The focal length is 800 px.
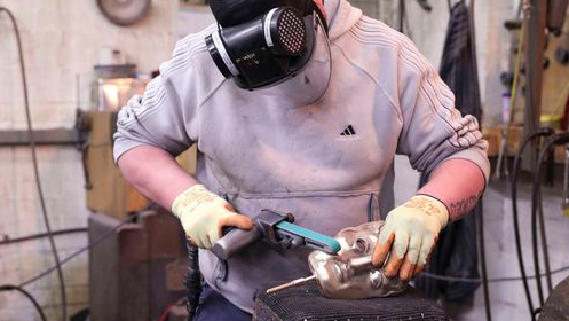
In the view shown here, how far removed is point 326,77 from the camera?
1622mm

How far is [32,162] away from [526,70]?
8.31ft

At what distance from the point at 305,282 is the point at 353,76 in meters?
0.45

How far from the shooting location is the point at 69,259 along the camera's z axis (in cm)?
433

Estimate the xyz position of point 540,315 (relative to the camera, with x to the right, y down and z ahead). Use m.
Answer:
(0.60, 0.36, 1.92)

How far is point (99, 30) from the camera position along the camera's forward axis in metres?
4.29

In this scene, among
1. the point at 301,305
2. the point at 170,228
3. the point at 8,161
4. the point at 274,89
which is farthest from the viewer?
the point at 8,161

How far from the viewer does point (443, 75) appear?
3.70m

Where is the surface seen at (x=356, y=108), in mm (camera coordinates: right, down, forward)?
(152, -110, 1703)

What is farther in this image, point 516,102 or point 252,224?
point 516,102

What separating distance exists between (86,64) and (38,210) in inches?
32.7

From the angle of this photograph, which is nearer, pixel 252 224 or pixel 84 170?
pixel 252 224

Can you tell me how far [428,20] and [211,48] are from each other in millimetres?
2760

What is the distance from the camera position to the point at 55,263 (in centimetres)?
432

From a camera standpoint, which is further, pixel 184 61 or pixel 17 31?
pixel 17 31

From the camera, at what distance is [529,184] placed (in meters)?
3.66

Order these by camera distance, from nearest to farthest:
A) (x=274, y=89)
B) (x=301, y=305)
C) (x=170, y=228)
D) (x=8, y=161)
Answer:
(x=301, y=305) < (x=274, y=89) < (x=170, y=228) < (x=8, y=161)

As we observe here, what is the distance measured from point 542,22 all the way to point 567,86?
343 mm

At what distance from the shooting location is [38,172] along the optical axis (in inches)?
167

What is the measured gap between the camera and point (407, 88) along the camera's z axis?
68.1 inches

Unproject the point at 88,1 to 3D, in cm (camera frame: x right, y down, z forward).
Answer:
(-106, -86, 426)

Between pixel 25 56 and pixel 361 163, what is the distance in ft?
9.58

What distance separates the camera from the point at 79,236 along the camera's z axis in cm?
437
